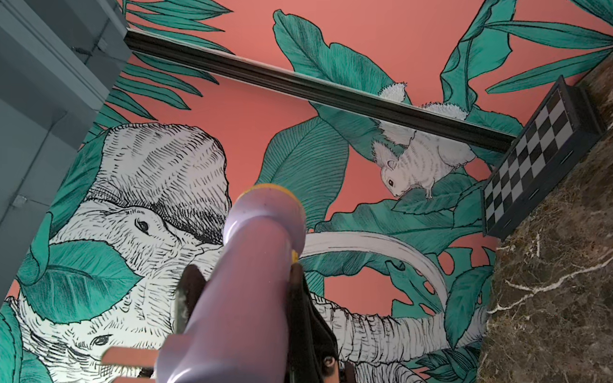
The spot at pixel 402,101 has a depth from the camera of 28.9 inches.
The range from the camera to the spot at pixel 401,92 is 28.1 inches.
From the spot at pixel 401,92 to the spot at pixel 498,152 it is 10.2 inches.
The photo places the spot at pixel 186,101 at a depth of 31.8 inches.
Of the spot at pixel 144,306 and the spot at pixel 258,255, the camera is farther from the spot at pixel 144,306.
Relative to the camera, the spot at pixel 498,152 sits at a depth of 28.4 inches.
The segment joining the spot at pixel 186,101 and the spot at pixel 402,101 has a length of 20.1 inches.
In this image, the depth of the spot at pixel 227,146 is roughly 30.1 inches.
